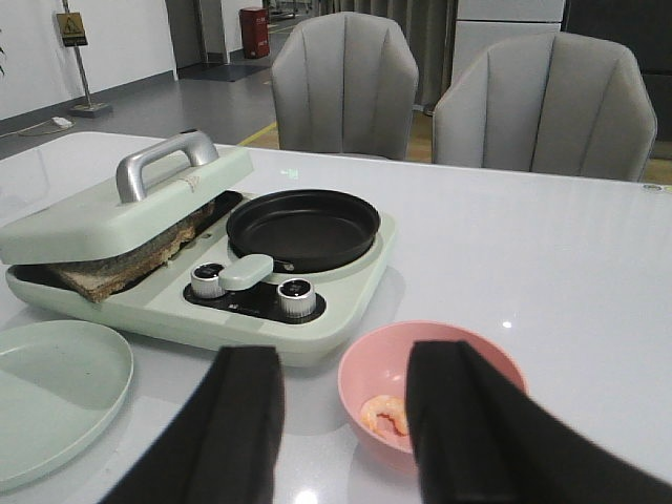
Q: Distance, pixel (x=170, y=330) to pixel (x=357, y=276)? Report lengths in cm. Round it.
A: 17cm.
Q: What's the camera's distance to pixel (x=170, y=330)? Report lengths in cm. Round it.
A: 45cm.
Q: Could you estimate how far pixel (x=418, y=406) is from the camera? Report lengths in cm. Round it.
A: 10cm.
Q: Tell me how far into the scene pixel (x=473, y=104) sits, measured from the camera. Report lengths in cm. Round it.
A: 126cm.
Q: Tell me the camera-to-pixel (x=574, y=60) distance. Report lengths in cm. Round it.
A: 120cm.
